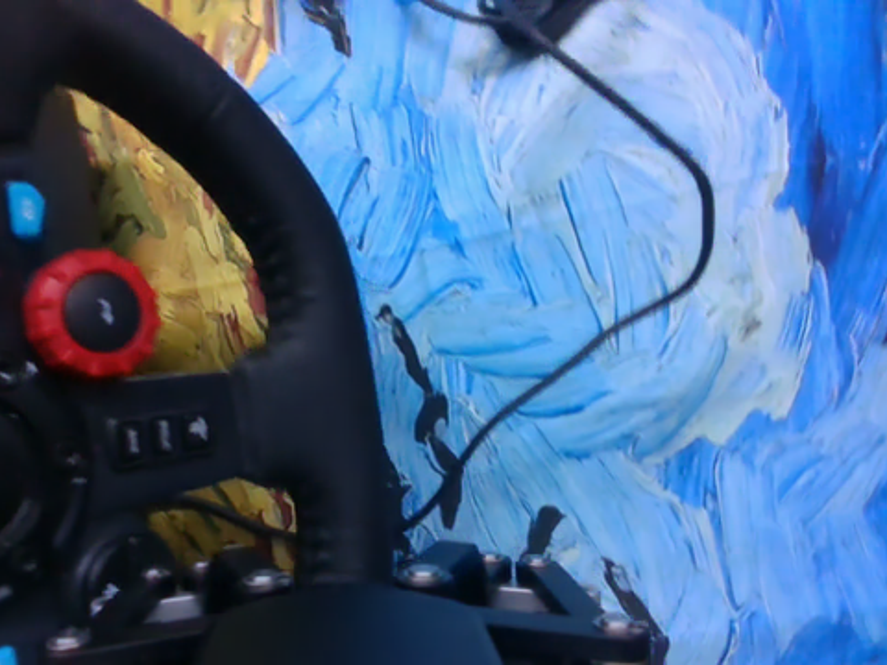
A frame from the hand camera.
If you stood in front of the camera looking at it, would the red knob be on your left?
no
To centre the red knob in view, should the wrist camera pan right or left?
left
